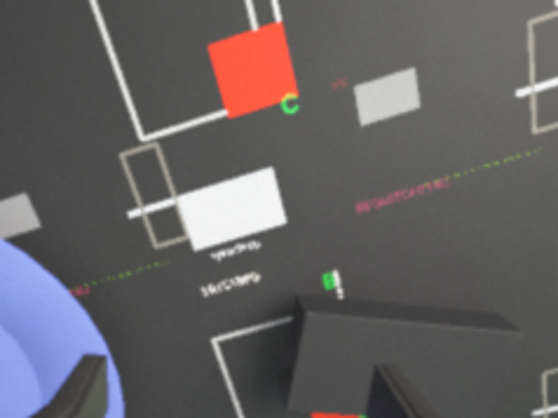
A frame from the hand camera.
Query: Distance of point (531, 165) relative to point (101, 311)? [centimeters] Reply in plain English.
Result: Point (531, 165) lies at a distance from point (101, 311) of about 22.4 centimetres.
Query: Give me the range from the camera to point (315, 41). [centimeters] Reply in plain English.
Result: Point (315, 41) is at a depth of 19.7 centimetres.
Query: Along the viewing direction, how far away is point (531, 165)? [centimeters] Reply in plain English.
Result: The distance from the camera to point (531, 165) is 22.8 centimetres.
